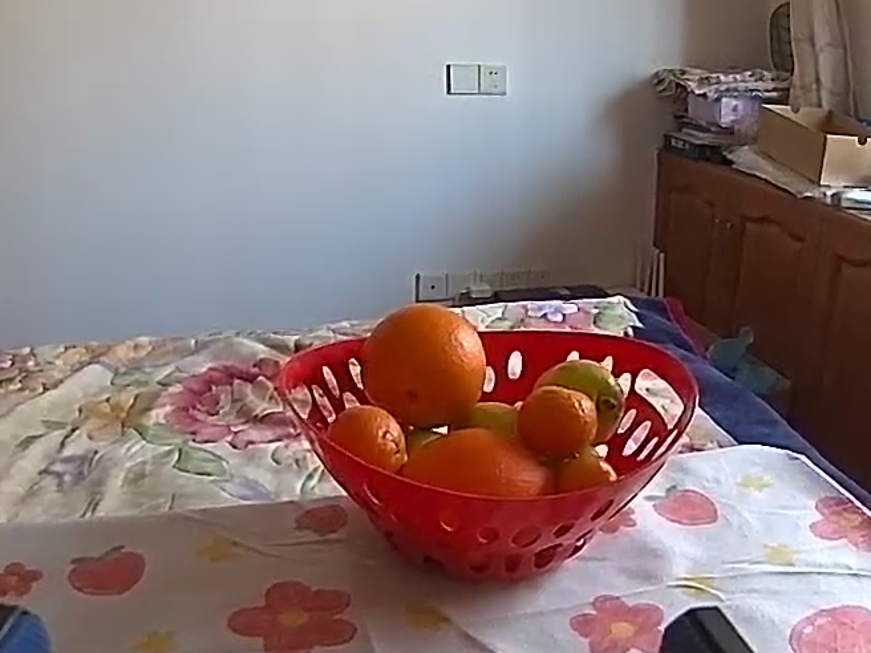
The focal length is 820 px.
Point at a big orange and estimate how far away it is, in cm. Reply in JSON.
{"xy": [420, 352], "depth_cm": 49.3}
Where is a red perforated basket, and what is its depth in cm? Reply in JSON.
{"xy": [479, 538], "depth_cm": 40.4}
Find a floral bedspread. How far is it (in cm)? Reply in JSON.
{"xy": [148, 424], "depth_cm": 122.2}
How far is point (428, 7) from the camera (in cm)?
201.1
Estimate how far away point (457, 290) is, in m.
2.369
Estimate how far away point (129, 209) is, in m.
2.100
